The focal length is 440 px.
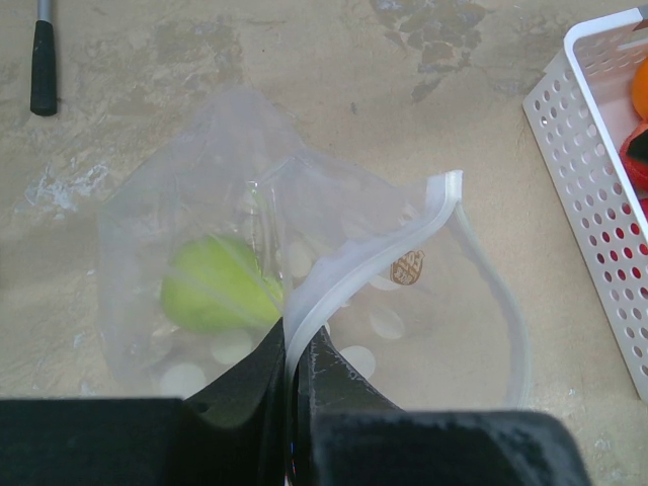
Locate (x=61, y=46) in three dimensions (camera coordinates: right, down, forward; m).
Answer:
(-0.225, -0.169, 0.370)

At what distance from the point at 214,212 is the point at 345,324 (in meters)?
0.136

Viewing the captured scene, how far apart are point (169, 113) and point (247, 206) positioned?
4.17 inches

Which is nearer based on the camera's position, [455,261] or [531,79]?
[455,261]

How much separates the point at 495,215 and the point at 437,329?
0.355ft

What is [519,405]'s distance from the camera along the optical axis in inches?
13.16

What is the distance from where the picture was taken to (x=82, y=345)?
1.077ft

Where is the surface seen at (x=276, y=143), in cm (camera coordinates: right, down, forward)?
(-3.9, -8.2, 36.1)

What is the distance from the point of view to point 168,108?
1.198 ft

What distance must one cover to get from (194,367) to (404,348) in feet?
0.524

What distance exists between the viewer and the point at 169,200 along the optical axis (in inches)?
13.62

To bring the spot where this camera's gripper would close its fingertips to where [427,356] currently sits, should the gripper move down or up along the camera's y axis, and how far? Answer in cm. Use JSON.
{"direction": "down", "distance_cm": 6.3}

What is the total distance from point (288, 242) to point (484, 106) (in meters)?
0.210

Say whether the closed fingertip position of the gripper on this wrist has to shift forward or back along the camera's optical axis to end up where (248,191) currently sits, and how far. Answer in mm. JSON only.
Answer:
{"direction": "forward", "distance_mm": 201}

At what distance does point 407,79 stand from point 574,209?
176 mm

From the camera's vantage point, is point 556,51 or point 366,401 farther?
point 556,51

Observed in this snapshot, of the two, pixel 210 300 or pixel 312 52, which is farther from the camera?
pixel 312 52

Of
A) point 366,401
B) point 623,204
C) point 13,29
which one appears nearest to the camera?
point 366,401

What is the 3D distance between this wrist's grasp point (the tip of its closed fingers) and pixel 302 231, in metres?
0.202

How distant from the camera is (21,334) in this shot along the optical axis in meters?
0.327

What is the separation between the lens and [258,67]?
1.233 feet

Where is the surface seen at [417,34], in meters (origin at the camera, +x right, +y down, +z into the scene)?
(0.084, -0.186, 0.389)

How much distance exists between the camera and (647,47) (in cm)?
34.6

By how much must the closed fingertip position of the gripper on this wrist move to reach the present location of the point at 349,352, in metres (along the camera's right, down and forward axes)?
(0.028, 0.058, 0.184)

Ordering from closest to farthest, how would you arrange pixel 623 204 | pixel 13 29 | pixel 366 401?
1. pixel 366 401
2. pixel 623 204
3. pixel 13 29

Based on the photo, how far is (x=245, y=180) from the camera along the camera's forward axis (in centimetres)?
35.1

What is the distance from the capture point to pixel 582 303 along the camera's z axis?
0.353 meters
